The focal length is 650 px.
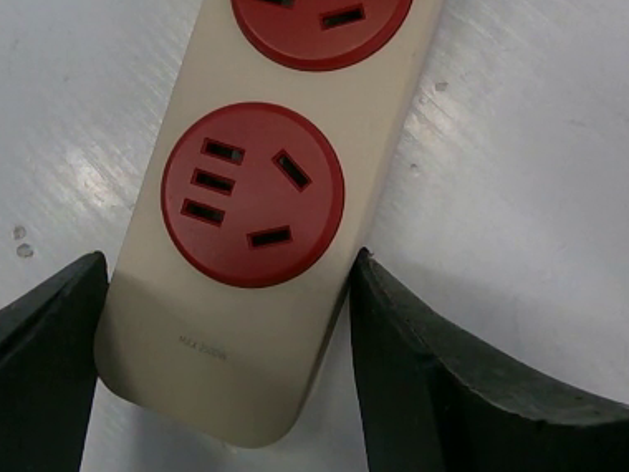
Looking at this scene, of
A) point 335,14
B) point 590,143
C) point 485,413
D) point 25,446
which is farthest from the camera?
point 590,143

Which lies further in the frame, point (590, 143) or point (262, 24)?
point (590, 143)

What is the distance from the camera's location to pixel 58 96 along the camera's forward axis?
0.163m

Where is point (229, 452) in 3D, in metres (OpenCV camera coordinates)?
(-0.021, 0.051, 0.157)

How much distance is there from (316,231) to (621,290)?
0.071 m

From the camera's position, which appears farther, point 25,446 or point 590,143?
point 590,143

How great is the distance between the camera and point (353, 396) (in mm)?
154

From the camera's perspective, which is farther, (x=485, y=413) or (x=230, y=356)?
(x=230, y=356)

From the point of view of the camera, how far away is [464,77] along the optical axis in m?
0.151

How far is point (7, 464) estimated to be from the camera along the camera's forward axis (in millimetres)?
88

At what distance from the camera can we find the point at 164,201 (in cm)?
12.6

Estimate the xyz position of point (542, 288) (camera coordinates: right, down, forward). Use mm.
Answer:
(50, 11, 149)

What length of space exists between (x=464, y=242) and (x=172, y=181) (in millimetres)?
67

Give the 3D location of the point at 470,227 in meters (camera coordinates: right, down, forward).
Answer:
(0.035, -0.002, 0.151)

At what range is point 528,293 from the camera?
5.88 inches

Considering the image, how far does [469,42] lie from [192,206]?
0.075 meters

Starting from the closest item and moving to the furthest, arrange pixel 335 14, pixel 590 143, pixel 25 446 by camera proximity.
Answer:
pixel 25 446
pixel 335 14
pixel 590 143

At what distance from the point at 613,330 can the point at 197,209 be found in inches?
3.65

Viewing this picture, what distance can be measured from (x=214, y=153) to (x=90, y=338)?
45mm

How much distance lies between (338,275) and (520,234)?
4.8 cm

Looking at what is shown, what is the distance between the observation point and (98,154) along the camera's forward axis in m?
0.161

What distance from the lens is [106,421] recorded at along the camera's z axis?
0.526ft

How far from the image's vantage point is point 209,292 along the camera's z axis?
0.127m
